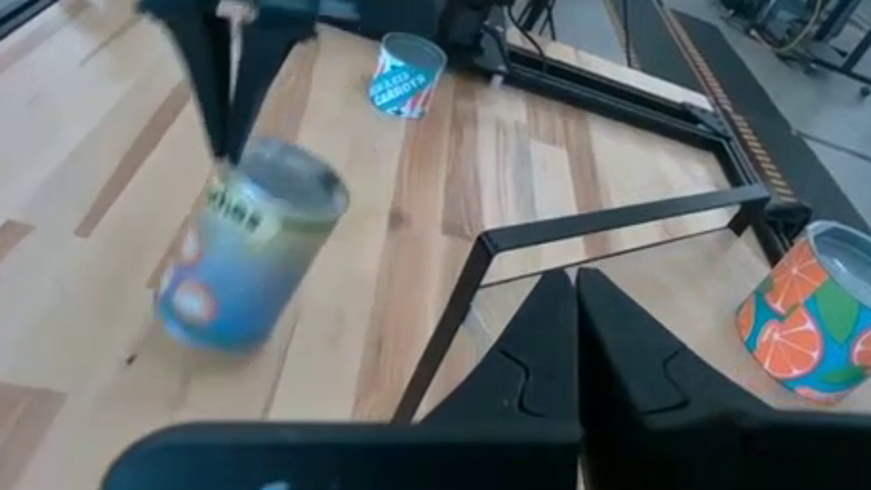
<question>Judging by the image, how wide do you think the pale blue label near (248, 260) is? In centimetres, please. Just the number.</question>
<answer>6.3</answer>
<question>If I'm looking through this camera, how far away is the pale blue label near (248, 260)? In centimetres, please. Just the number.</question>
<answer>31.4</answer>
